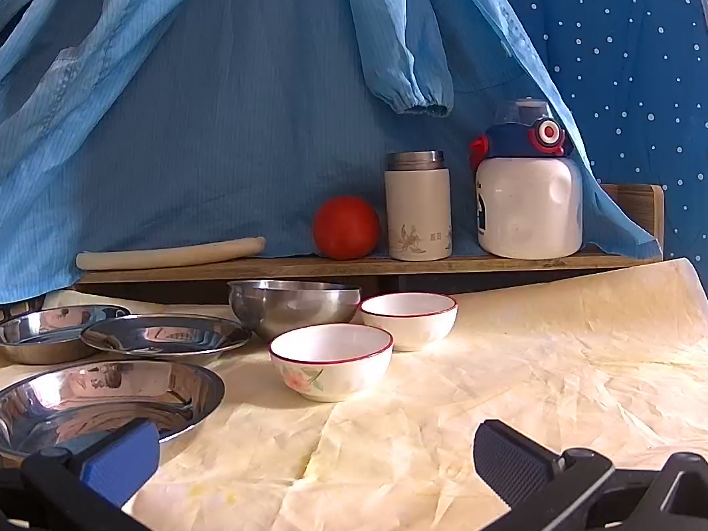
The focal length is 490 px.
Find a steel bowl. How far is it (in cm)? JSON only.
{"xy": [271, 308], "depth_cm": 40.9}
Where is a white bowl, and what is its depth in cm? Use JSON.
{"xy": [334, 345], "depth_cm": 38.0}
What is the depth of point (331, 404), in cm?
32.2
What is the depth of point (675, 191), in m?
0.468
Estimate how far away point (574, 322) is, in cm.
41.4
